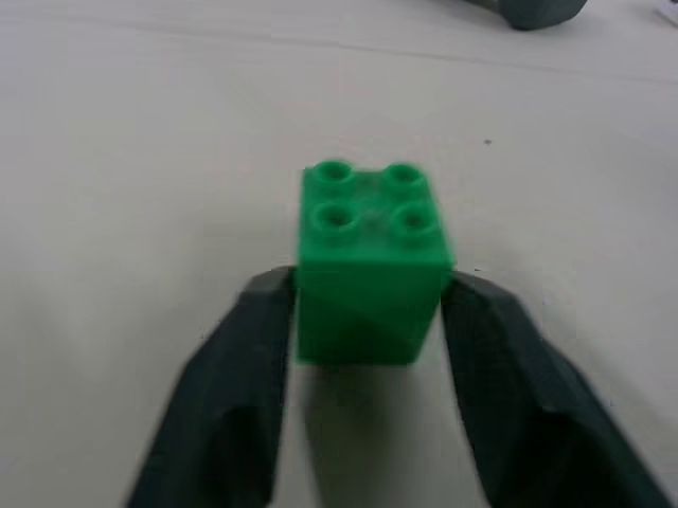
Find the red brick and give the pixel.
Can't see any red brick
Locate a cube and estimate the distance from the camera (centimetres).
(370,259), 8 centimetres
